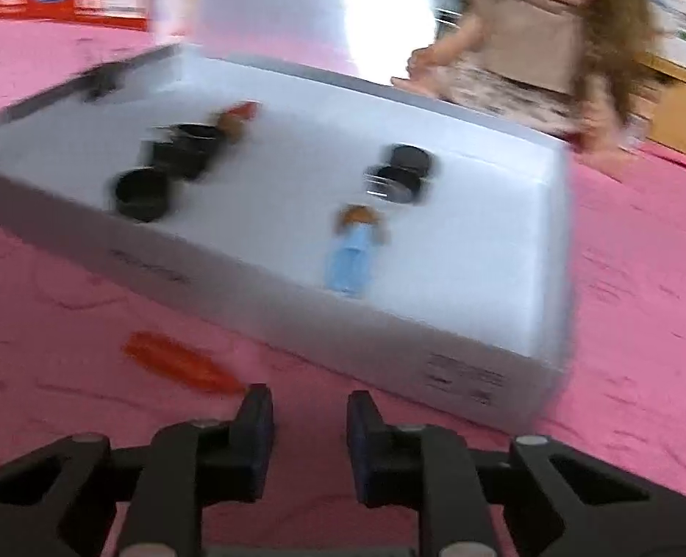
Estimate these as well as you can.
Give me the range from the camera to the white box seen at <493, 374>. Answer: I'd estimate 16.9 cm.
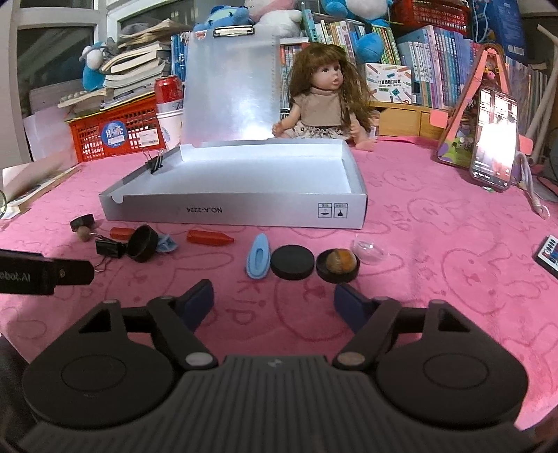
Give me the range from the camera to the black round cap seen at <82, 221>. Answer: I'd estimate 24.7 cm.
